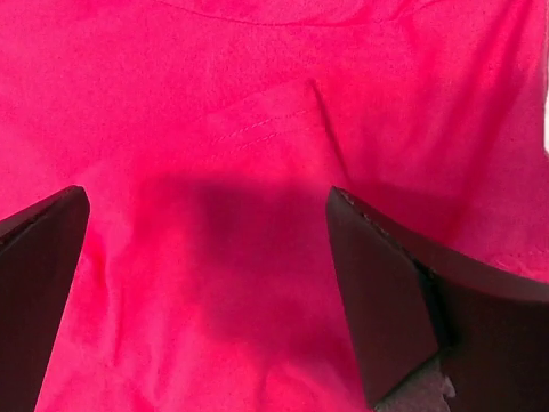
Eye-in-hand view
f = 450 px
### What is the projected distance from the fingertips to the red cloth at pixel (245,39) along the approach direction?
roughly 78mm

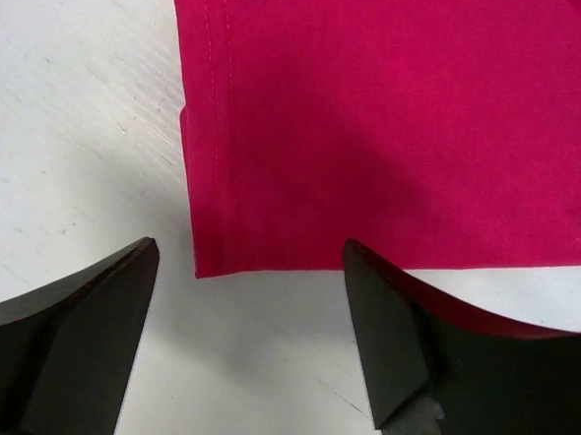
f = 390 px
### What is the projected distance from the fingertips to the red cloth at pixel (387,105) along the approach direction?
roughly 36mm

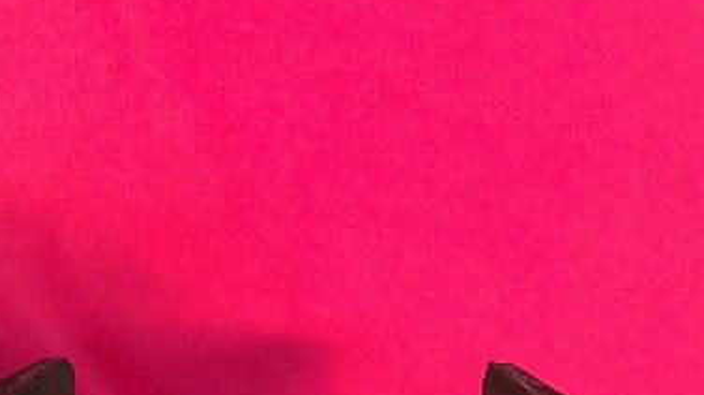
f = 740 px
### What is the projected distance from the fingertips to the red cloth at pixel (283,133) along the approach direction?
roughly 88mm

